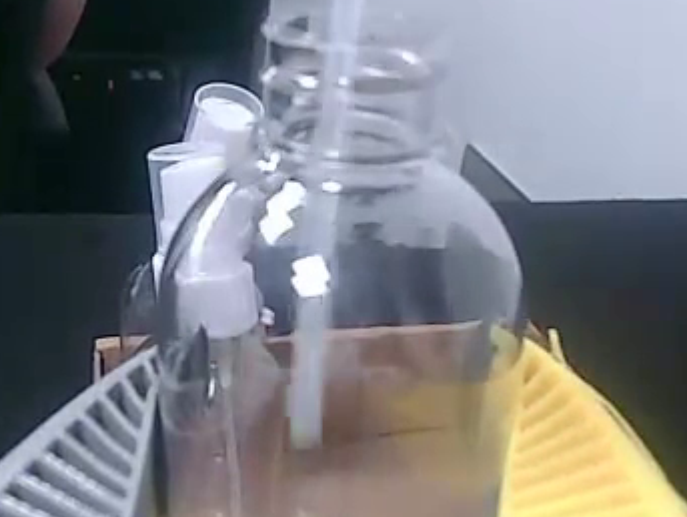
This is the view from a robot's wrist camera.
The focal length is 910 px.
The surface at x=583, y=271 is it farther from camera than the surface at x=503, y=57?
A: Yes B: No
B
The surface at x=483, y=19 is it farther from camera than the surface at x=7, y=481?
A: No B: Yes
B
Please report the distance between the lens and the surface at x=423, y=173.
A: 9.7 cm B: 15.1 cm C: 6.2 cm
A
Is distance camera to the surface at x=393, y=455 smaller than 6 cm?
A: Yes B: No
B
From where this photo was taken, how far away is the surface at x=349, y=511?
A: 18.3 cm B: 10.2 cm
B
